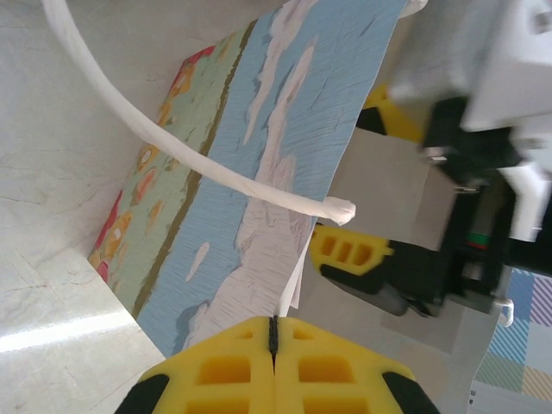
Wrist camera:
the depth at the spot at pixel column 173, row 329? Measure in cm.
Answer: Roughly 15.3 cm.
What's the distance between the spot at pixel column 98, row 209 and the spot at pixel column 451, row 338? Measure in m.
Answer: Roughly 0.279 m.
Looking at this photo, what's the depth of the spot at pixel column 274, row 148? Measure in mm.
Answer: Roughly 153 mm.
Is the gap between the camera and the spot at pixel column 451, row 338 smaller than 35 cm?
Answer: Yes.
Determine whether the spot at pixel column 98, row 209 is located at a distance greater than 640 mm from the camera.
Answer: No.
